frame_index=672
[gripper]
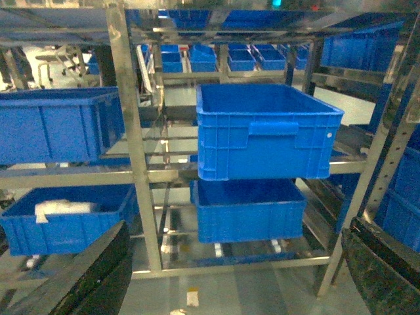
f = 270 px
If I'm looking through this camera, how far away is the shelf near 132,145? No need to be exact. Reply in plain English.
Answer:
It's roughly 657 mm from the lens.
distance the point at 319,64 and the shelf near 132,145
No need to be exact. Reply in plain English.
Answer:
Best guess: 1023 mm.
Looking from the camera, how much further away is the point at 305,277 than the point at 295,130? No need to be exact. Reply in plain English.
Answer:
Approximately 636 mm.
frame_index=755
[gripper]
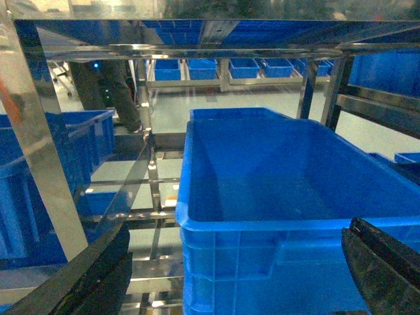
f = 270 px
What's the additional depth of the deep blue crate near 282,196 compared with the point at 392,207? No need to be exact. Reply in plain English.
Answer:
252 mm farther.
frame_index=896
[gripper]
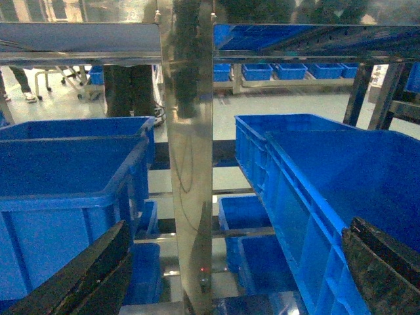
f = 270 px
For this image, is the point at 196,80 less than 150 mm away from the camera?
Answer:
no
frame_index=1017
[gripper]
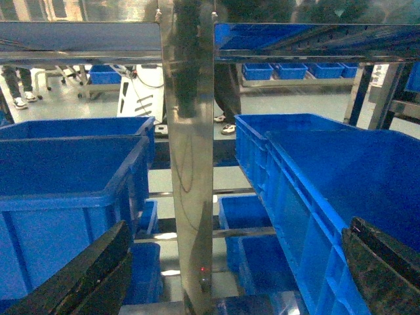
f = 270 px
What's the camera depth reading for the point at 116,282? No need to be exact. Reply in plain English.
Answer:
I'd say 85 mm.
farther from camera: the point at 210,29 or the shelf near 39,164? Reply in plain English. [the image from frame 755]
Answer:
Probably the point at 210,29.
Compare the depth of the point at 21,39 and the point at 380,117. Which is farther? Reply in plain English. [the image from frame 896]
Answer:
The point at 380,117 is the more distant one.
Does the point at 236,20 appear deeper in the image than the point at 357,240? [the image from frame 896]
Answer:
yes
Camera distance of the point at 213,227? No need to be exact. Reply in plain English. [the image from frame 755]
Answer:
Depth: 264 mm.
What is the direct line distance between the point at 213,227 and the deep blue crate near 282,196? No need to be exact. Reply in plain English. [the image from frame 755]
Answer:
416 mm
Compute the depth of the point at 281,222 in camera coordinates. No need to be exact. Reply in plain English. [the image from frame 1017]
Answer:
About 519 mm.
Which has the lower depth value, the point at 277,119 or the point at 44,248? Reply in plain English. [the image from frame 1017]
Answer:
the point at 44,248
